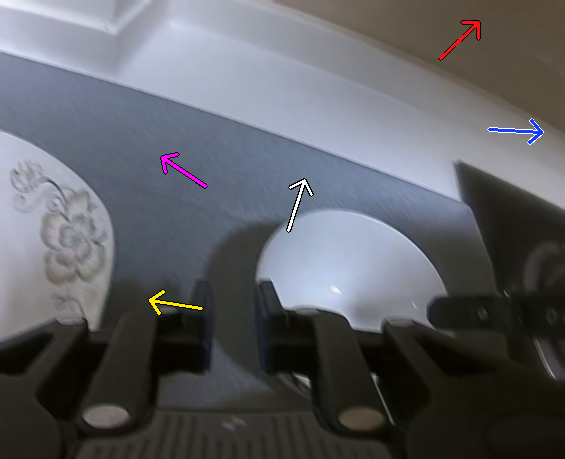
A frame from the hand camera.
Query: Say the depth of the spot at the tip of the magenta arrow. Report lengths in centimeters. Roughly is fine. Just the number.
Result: 32
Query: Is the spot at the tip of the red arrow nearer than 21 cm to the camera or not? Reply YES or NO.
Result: NO
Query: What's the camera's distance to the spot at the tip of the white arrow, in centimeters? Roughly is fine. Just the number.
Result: 35
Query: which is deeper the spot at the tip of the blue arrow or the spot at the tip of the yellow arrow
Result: spot at the tip of the blue arrow
